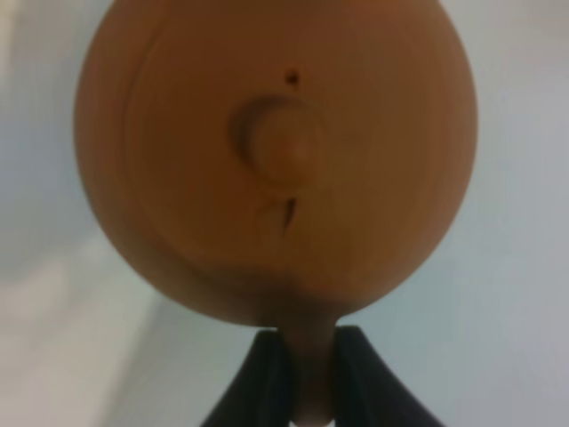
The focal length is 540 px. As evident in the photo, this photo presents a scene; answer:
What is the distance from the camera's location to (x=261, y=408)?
3.33 inches

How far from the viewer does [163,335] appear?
33.4 cm

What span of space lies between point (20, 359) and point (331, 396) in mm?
193

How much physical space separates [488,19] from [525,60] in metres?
0.029

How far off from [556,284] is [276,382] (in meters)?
0.260

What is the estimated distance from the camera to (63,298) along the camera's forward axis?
0.849ft

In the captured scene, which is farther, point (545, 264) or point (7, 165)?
point (545, 264)

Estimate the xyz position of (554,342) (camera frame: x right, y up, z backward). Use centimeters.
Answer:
(15.6, -7.5, -31.9)

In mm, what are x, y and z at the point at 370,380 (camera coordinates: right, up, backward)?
(14, -28, -91)

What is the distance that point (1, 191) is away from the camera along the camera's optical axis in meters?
0.208

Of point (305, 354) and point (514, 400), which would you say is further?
point (514, 400)

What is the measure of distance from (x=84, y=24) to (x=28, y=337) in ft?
0.465

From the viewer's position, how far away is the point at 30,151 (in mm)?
207

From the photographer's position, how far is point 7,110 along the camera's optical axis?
7.50 inches

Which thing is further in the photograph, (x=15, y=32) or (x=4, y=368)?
(x=4, y=368)

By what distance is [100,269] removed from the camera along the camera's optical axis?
0.891 ft

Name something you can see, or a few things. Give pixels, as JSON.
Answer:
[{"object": "teapot", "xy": [276, 160]}]

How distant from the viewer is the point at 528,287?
0.303m
